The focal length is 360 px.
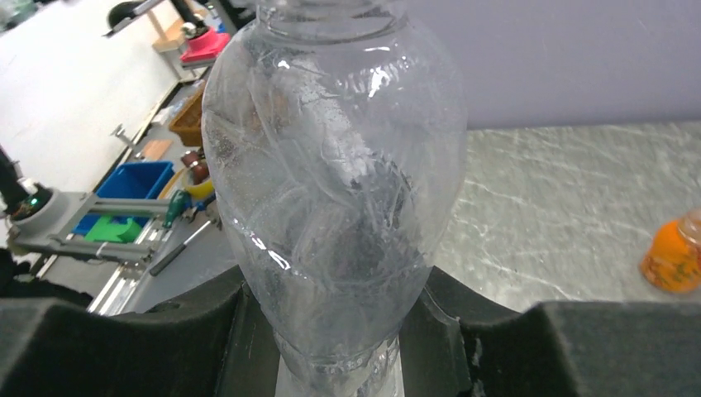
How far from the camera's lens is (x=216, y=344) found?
0.068 metres

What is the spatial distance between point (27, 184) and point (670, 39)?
1256 millimetres

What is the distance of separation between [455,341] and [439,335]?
11 millimetres

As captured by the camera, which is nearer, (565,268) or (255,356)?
(255,356)

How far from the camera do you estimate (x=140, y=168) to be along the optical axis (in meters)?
1.613

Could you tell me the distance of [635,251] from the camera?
50.2 centimetres

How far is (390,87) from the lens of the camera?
0.088m

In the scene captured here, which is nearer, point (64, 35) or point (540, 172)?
point (540, 172)

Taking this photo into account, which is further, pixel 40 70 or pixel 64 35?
pixel 64 35

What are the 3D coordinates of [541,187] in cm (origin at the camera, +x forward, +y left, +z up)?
(61.1, -31.6, 1.6)

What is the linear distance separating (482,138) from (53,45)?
2.587 m

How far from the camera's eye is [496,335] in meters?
0.043

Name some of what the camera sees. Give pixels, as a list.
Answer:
- clear bottle (331, 165)

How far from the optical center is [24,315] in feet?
0.109

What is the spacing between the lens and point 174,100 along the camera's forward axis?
2961mm

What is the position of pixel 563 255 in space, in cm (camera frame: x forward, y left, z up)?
(52.3, -30.3, -8.7)

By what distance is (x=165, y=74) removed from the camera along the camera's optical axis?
301.1 cm

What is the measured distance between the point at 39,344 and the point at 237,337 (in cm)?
4.8
